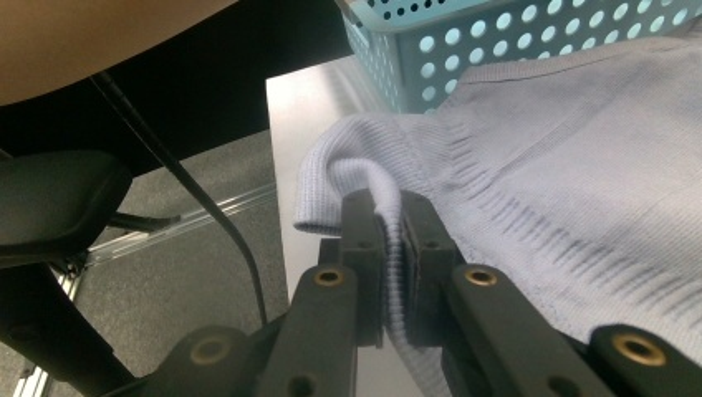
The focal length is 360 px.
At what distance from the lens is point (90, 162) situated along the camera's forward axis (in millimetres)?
255

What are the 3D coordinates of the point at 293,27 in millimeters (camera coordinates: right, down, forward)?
(-190, -574, 1204)

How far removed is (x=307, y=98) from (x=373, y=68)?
0.243ft

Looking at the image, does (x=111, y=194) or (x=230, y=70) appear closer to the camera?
(x=111, y=194)

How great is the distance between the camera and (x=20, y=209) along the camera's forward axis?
23.8 cm

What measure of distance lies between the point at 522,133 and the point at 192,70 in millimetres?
1273

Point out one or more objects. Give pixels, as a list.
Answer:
- ribbed bottom hem (365,166)

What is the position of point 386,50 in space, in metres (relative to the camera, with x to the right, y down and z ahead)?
(0.022, -0.090, 0.219)

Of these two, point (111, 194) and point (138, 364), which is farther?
point (138, 364)

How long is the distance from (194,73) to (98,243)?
2.505ft

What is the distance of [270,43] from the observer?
48.04 inches

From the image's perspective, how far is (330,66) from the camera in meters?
0.367

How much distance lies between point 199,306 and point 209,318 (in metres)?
0.062

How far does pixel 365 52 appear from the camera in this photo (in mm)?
303

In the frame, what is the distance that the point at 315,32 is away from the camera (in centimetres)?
123.6

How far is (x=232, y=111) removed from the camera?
133.7 cm

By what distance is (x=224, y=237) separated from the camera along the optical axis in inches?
48.85

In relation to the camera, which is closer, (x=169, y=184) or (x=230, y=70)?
(x=230, y=70)
